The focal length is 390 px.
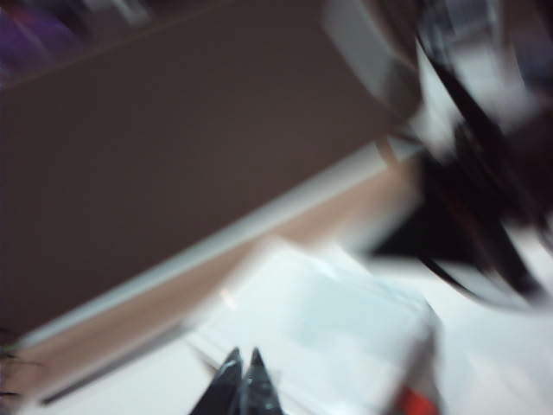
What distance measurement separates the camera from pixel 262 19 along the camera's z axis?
1.795 ft

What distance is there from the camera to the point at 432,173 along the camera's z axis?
212 millimetres

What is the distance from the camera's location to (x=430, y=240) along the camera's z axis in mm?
220

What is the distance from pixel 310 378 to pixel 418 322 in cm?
8.3

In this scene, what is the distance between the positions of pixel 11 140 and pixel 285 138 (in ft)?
1.23

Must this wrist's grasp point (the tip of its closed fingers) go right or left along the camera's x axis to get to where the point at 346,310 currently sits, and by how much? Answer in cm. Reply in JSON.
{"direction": "right", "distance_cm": 5.6}

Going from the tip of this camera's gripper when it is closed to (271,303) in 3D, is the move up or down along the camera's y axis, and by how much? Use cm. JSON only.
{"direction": "down", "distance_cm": 3.8}

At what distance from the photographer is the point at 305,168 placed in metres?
0.69

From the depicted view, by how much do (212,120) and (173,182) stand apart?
0.11 m

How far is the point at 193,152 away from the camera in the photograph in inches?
23.24

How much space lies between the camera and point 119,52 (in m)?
0.49

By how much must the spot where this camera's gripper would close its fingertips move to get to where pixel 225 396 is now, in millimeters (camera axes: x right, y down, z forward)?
(-2, 0, -15)

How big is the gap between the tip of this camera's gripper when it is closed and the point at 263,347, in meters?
0.20

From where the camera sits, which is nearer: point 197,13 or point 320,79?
point 197,13

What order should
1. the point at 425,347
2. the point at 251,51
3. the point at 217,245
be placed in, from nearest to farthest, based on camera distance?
1. the point at 425,347
2. the point at 251,51
3. the point at 217,245

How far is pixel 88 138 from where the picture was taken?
0.52 m

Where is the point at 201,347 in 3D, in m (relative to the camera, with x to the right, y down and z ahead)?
(-0.063, 0.107, 0.301)

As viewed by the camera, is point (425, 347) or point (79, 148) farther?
point (79, 148)

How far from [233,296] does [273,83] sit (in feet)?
1.22

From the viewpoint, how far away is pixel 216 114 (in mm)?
579

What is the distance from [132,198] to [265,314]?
1.182ft

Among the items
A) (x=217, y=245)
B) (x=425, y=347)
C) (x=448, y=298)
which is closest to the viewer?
(x=425, y=347)

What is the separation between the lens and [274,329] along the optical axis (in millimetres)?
294

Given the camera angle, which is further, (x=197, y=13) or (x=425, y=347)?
(x=197, y=13)

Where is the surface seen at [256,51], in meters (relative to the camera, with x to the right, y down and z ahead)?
(-0.040, -0.225, 0.562)

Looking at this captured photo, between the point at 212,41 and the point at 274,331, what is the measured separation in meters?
0.41

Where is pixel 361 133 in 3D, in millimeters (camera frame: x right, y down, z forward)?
(139, -134, 700)
